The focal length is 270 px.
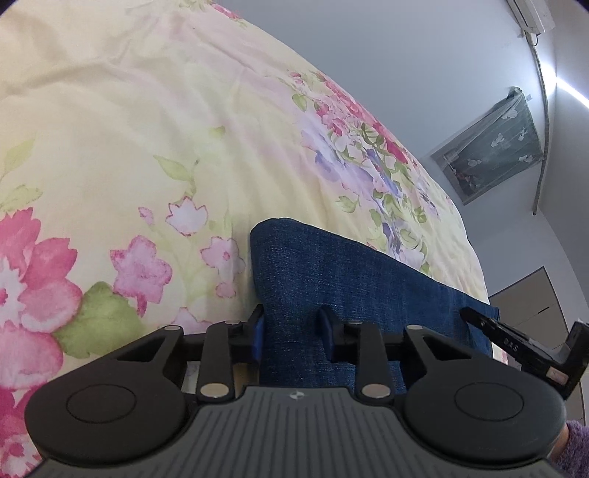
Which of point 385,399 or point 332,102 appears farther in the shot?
point 332,102

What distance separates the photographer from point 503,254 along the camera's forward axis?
2.442 m

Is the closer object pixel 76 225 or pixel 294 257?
pixel 76 225

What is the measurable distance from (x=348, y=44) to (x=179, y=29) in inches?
55.87

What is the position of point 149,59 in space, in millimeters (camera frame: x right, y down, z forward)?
(-133, -168, 178)

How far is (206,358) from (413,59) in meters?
1.871

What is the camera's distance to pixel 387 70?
1381 millimetres

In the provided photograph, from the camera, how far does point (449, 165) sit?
1.983m

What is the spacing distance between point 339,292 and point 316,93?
1.263 feet

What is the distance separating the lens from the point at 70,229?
9.2cm

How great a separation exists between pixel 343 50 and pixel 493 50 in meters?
1.104

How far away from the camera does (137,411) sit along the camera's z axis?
47 millimetres

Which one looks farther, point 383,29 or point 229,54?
point 383,29

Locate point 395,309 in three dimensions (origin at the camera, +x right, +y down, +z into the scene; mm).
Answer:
(81, 52, 211)

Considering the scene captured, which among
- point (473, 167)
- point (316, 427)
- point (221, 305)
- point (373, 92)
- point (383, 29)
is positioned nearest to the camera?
point (316, 427)

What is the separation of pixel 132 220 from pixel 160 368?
3.31 inches

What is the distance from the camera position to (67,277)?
0.274ft

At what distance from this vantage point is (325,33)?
1.199 meters

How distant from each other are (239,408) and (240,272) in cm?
10.6

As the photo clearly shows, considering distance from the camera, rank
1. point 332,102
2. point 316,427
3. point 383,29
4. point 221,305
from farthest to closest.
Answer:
point 383,29, point 332,102, point 221,305, point 316,427

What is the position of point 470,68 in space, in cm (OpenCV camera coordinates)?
(118.2, -120.7, 128.7)

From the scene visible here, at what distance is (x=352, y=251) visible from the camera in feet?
0.634

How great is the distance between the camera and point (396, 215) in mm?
360
